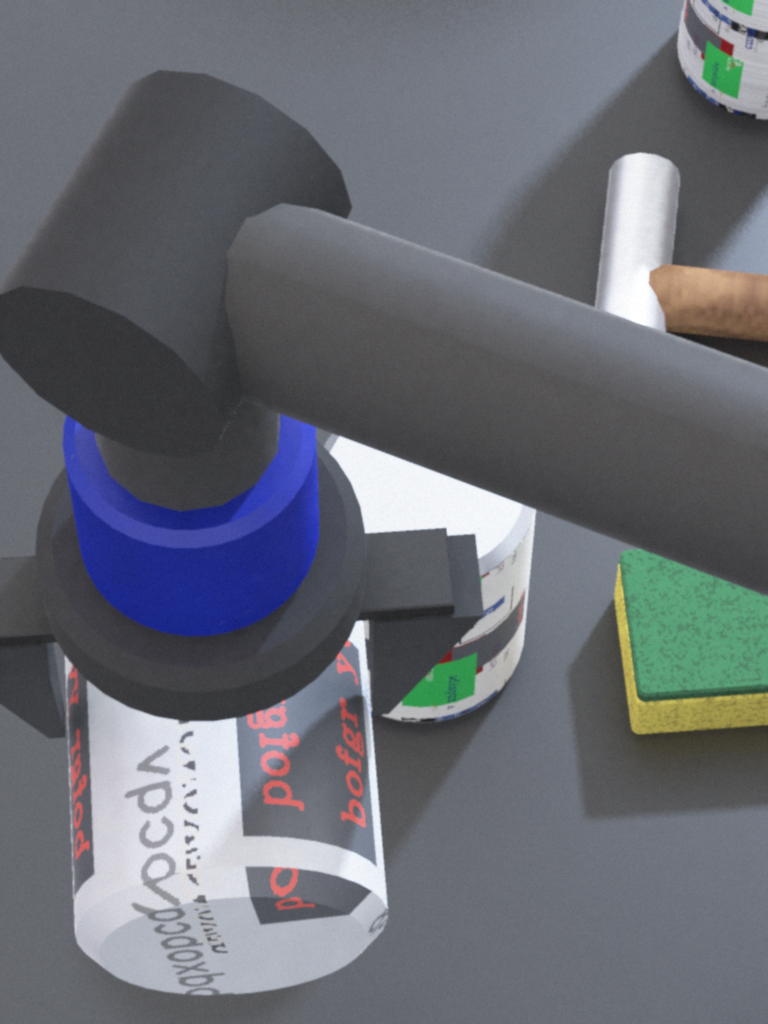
what is distance of the hammer @ (650, 270) to the camera
a) 70.2 cm
b) 119.3 cm
Answer: b
Check if point (665, 94) is closer to camera than point (80, 957).
a) Yes
b) No
Answer: b
Camera-wise, point (161, 708) or point (649, 556), which is closer?
a) point (161, 708)
b) point (649, 556)
Answer: a
camera to point (727, 84) distance pls
a) 345.4 cm
b) 123.8 cm
c) 206.8 cm
Answer: b
Estimate how far the hammer @ (650, 270) lies from point (161, 708) in the physical scene.
a) 46.0 cm
b) 26.0 cm
c) 8.3 cm
d) 14.7 cm
Answer: a
